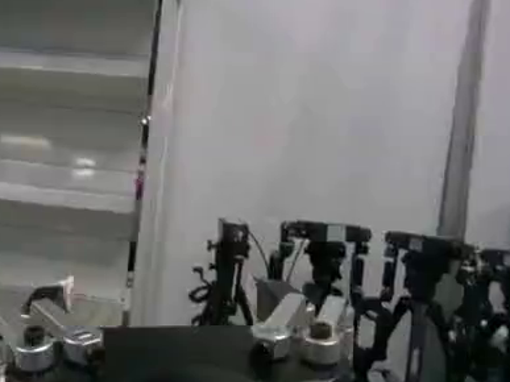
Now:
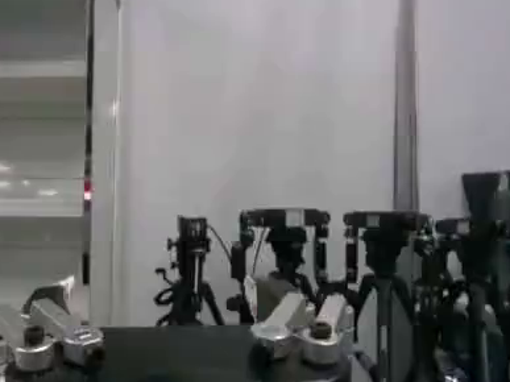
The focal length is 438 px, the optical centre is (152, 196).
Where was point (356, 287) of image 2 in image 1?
[391, 307]
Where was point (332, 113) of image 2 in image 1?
[385, 128]
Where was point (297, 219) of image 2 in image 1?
[338, 234]
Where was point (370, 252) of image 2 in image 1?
[410, 275]
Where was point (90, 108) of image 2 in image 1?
[149, 109]
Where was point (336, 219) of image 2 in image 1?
[378, 237]
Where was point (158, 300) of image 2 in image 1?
[193, 297]
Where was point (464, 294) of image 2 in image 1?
[504, 327]
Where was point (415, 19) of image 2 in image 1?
[485, 37]
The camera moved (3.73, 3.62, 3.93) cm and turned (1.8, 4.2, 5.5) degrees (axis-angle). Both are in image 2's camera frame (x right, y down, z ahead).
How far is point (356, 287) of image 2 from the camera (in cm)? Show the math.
In image 1: (391, 307)
Lens distortion: small
Corrected for the turn = (391, 307) rotated by (-1.8, -4.2, -5.5) degrees = (362, 296)
Parallax in y = 296 − 287 = 9 px, too small to triangulate
Estimated depth ≈ 131.7 cm
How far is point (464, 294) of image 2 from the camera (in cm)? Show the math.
In image 1: (504, 327)
Lens distortion: too large to triangulate
Estimated depth ≈ 116.0 cm
